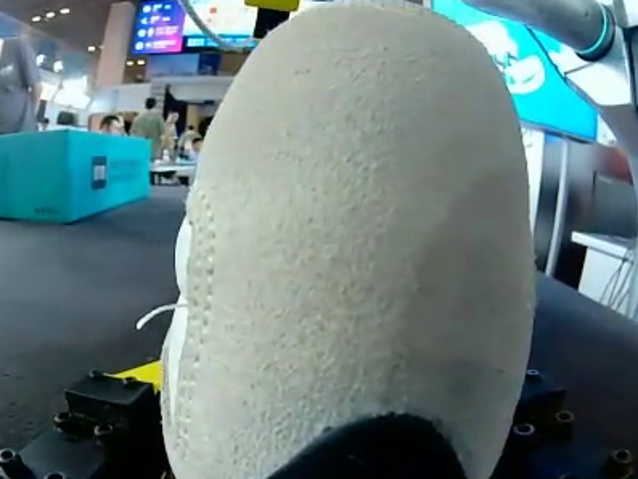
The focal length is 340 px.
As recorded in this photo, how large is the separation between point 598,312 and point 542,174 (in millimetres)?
1902

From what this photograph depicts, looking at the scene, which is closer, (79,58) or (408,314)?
(408,314)

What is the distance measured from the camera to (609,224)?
4.632 ft

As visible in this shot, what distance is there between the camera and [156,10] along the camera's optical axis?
197.57 inches

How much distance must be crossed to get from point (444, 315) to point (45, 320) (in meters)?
0.23

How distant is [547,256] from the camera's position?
175.6cm

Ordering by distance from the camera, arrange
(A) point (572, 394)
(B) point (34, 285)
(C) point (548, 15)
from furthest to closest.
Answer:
(C) point (548, 15) > (B) point (34, 285) > (A) point (572, 394)

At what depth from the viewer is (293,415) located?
0.147 ft

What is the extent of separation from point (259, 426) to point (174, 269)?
27.9 centimetres

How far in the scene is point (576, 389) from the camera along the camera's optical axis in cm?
13.8

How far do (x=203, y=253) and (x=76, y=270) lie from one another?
0.28 metres

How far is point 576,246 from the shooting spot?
5.258ft

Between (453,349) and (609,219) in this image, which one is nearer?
(453,349)

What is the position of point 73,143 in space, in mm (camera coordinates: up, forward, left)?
(137, 388, 360)

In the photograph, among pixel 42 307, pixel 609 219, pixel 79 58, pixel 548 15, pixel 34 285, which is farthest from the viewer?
pixel 79 58

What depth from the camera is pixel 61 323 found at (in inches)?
6.45

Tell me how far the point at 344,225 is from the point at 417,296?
0.047 ft

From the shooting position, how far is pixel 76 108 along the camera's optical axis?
4766mm

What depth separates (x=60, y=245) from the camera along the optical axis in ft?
1.01

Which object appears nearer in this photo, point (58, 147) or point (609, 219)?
point (58, 147)

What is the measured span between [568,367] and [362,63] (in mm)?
220

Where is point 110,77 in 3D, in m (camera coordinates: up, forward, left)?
(2.997, 4.979, 3.930)

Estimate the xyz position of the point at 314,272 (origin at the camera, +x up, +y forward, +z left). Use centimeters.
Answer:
(-0.4, 4.6, 0.1)
